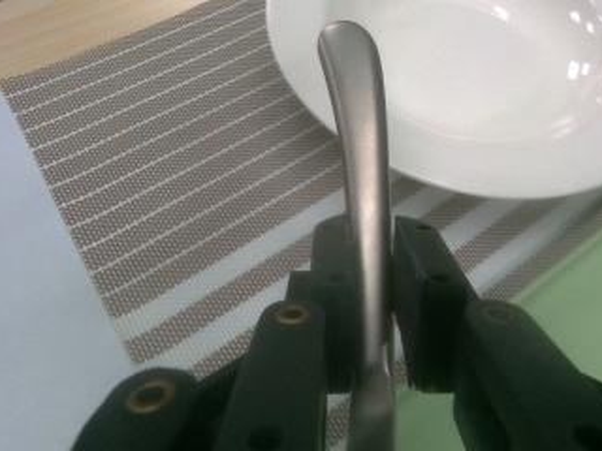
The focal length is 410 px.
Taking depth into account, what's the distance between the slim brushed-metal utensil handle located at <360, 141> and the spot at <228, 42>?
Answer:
My estimate is 17.1cm.
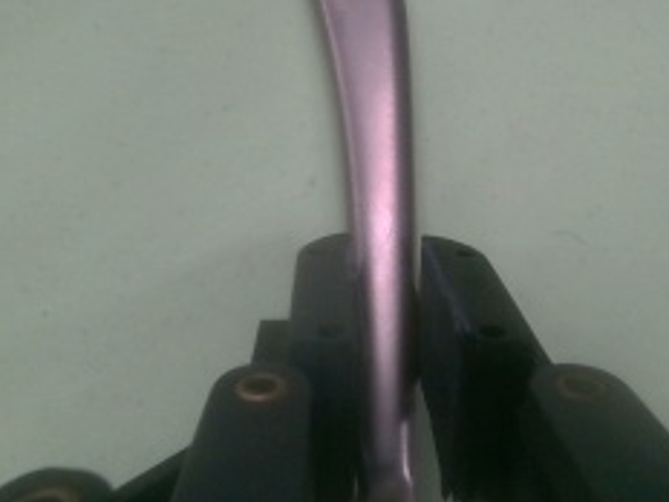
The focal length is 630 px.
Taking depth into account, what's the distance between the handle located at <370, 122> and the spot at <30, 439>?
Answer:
My estimate is 7.8cm.
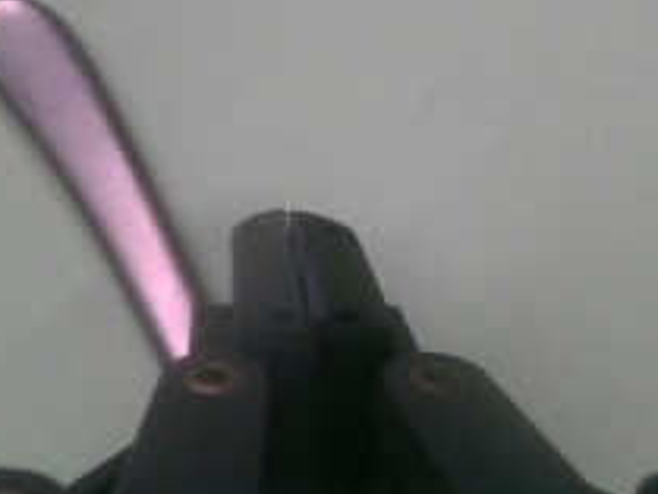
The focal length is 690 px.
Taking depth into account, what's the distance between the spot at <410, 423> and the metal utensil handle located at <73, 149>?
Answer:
My estimate is 8.0cm.
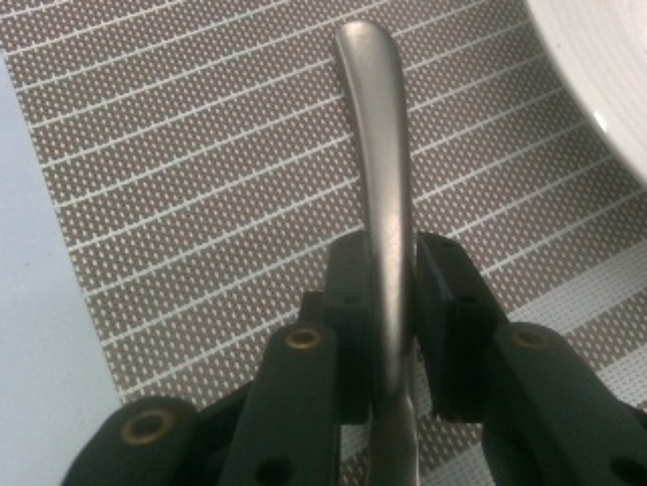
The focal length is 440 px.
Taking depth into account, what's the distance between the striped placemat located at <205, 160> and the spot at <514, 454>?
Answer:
My estimate is 9.8cm.
